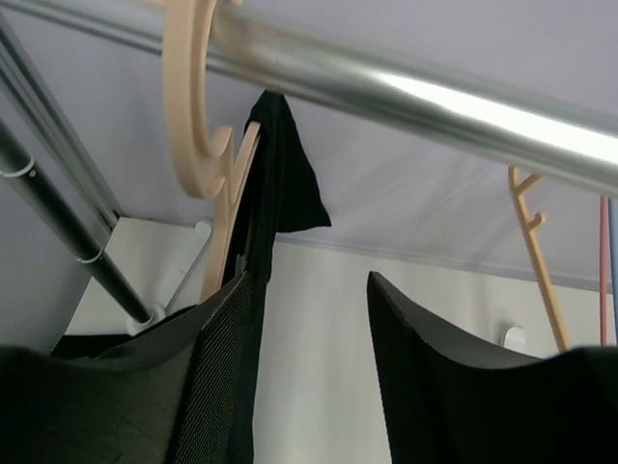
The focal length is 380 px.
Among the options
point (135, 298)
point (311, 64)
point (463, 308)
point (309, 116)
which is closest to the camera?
point (311, 64)

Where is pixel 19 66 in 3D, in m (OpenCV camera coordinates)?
(-0.315, -0.182, 0.403)

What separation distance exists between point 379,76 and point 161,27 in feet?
0.207

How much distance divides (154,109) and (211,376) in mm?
432

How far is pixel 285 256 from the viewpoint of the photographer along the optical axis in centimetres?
65.1

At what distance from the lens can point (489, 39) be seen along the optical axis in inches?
13.07

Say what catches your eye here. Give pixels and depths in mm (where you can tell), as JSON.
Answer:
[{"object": "wooden hanger", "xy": [193, 126]}, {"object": "shirt", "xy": [280, 174]}, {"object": "rail", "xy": [435, 97], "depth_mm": 97}]

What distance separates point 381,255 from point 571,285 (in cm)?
34.6

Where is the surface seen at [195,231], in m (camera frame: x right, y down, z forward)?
(-0.198, -0.006, 0.639)

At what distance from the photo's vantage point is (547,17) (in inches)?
12.28

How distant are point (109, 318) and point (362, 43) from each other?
515mm

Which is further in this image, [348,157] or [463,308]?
[463,308]

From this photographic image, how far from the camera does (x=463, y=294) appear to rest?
0.642m

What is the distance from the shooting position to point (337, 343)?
0.581 metres

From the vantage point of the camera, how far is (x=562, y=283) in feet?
2.201

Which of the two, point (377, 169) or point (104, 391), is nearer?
point (104, 391)

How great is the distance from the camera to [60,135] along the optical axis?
0.485m

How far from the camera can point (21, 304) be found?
488 millimetres
